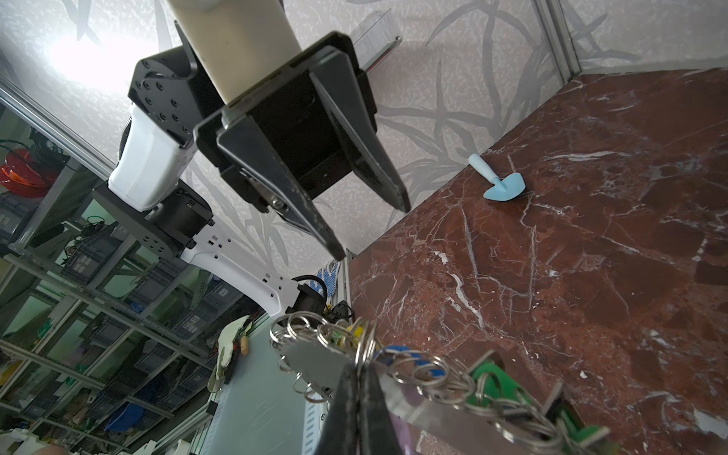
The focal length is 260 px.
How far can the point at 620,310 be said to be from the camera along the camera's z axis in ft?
0.903

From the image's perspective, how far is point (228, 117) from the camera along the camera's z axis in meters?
0.129

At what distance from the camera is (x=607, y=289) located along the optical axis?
29.4 cm

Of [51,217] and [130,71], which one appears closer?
[130,71]

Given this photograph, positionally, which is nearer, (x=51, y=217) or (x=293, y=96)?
(x=293, y=96)

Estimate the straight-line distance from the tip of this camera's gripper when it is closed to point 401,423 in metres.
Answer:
0.336

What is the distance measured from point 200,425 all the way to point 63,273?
2355 mm

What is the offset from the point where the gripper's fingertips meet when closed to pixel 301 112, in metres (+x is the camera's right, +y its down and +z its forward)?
(-0.028, -0.111, 0.047)

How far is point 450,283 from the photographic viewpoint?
0.455m

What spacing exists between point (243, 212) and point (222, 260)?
37.9 cm

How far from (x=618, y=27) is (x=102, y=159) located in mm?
1185

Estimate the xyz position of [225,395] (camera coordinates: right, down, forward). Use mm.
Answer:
(-372, 449, 740)

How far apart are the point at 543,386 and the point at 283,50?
14.86 inches

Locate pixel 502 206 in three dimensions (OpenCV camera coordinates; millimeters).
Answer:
(283, -42, 489)

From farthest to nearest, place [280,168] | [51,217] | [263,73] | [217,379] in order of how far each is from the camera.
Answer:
1. [51,217]
2. [217,379]
3. [263,73]
4. [280,168]

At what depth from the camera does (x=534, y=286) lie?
0.353 m

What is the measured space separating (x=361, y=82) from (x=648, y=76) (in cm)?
61.7

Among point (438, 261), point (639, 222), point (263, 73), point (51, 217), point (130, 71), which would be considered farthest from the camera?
point (51, 217)

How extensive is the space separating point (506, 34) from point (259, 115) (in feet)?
2.409

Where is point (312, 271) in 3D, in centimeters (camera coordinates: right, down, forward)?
(-14.0, 13.2, 85.6)

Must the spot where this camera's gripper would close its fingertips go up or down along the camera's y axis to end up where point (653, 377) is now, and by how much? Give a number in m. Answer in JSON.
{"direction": "down", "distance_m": 0.074}

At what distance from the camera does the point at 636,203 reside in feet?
1.088

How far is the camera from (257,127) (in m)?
0.122

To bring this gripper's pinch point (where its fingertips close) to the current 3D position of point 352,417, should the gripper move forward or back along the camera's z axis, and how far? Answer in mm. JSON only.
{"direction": "back", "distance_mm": 26}

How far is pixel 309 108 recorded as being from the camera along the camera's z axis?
14.2 cm

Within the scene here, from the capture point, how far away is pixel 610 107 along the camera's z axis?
46.4cm

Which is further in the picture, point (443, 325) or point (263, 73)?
point (443, 325)
